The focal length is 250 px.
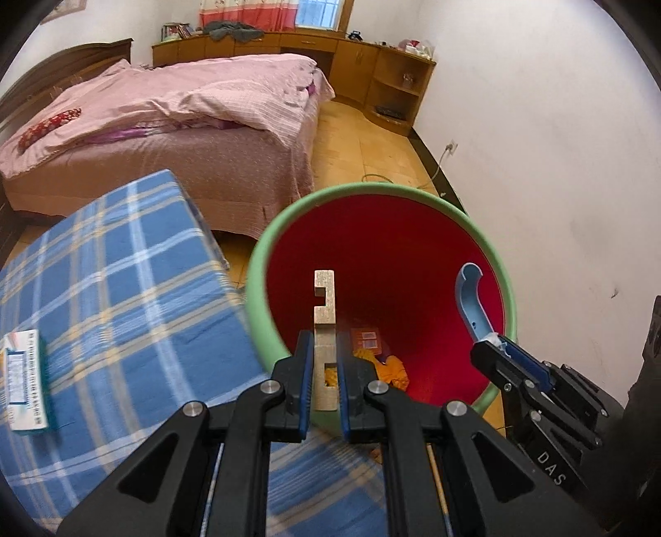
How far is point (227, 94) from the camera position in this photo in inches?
20.51

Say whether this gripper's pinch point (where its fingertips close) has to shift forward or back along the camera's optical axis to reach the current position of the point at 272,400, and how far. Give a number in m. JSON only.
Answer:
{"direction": "back", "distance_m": 0.059}

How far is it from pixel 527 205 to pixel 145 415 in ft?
3.870

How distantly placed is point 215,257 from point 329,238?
0.120 meters

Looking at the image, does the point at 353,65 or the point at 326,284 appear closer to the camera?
the point at 326,284

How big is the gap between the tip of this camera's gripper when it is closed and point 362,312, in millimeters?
257

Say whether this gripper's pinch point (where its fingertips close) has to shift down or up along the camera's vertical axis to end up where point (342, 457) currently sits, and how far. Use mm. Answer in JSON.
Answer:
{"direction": "down", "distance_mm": 78}

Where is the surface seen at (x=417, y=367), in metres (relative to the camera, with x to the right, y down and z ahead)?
(0.129, 0.135, 0.329)

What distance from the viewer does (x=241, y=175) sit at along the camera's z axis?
0.636 metres

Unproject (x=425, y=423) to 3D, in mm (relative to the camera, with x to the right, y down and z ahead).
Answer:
(30, 46, 64)

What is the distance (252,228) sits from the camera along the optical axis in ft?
2.487

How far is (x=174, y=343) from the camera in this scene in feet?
0.493

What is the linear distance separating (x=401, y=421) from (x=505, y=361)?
0.104 meters

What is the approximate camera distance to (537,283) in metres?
0.695

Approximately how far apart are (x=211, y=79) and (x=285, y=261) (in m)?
1.150

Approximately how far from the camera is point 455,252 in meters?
0.262

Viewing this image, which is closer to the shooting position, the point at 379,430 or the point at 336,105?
the point at 379,430

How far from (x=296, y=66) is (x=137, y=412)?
1.593 metres

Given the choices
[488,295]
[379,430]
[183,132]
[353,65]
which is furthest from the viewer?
[353,65]

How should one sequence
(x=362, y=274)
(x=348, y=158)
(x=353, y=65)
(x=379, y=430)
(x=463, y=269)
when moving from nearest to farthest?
1. (x=379, y=430)
2. (x=463, y=269)
3. (x=362, y=274)
4. (x=348, y=158)
5. (x=353, y=65)

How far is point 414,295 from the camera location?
33.2 centimetres

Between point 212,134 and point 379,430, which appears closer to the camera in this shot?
point 379,430

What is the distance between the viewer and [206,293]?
0.589ft

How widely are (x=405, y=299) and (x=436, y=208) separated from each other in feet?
0.465

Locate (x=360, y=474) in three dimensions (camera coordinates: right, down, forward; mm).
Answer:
(20, 123, 118)

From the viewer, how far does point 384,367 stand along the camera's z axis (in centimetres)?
34.8

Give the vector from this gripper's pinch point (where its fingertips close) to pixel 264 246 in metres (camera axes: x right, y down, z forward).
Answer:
(-0.046, -0.054, 0.051)
